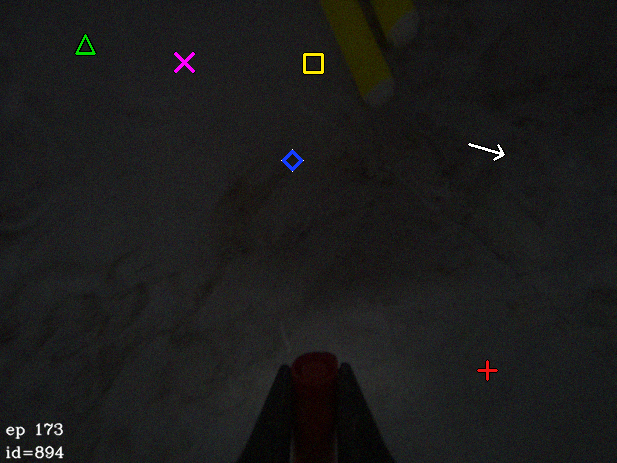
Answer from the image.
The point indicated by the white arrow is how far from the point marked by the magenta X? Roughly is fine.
17 cm
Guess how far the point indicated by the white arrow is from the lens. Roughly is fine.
12 cm
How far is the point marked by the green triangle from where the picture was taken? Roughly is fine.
15 cm
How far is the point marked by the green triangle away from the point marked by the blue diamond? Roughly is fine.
14 cm
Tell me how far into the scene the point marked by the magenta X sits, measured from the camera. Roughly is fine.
14 cm
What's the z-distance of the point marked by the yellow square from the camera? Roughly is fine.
13 cm
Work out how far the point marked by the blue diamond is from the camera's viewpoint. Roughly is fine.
14 cm
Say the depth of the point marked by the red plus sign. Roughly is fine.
13 cm
